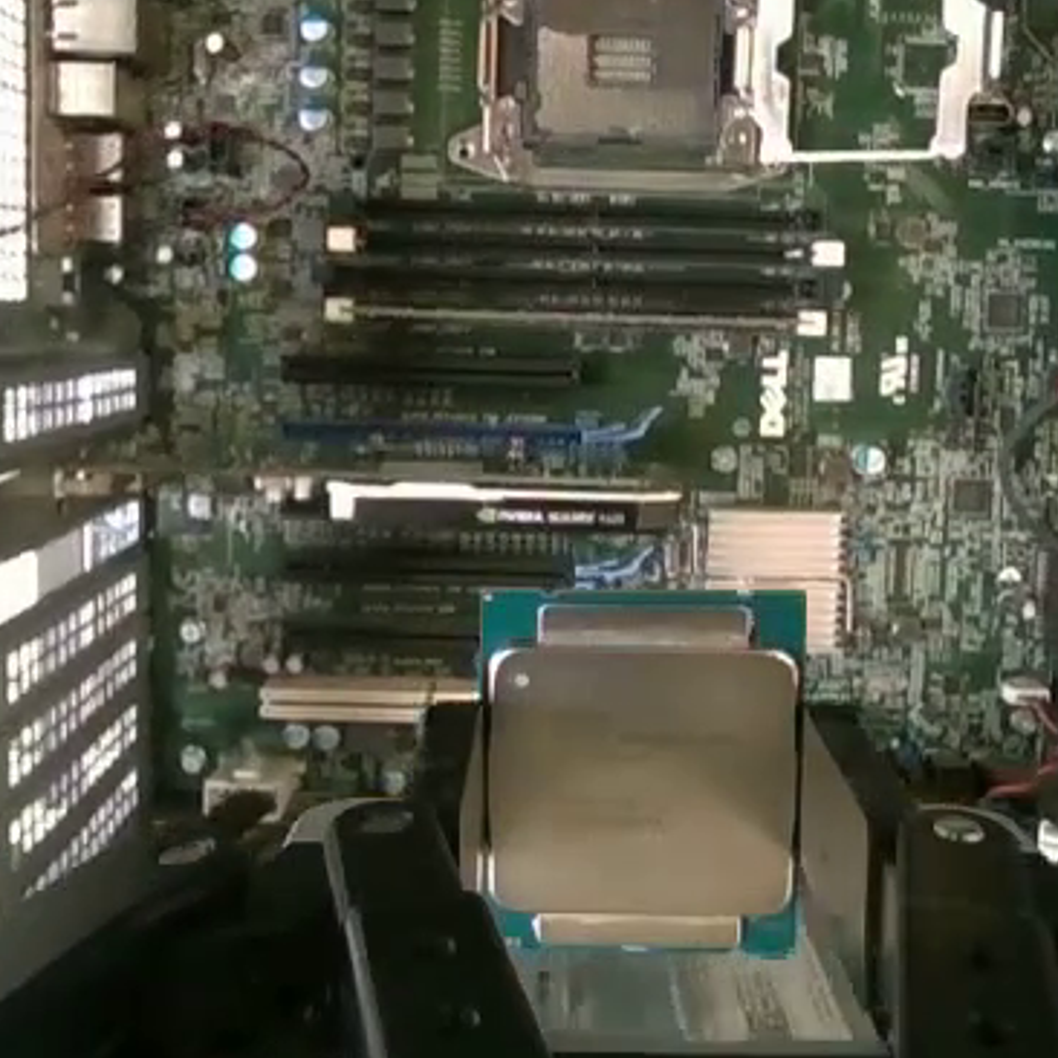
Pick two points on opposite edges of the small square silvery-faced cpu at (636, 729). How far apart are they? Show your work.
True size ≈ 4.9 cm
Edges: (632, 944), (639, 597)
Size in pixels = √((639 − 632)² + (944 − 597)²) = 347 px
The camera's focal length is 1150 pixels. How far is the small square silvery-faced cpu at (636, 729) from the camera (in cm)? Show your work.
Depth = focal length × true size / size in pixels = 1150 × 4.9 / 347 = 16.2 cm
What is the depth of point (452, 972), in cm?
8.6
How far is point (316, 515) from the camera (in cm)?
35.5
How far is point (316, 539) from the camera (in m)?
0.358
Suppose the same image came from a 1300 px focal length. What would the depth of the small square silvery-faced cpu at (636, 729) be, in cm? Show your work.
Depth = focal length × true size / size in pixels = 1300 × 4.9 / 347 = 18.4 cm
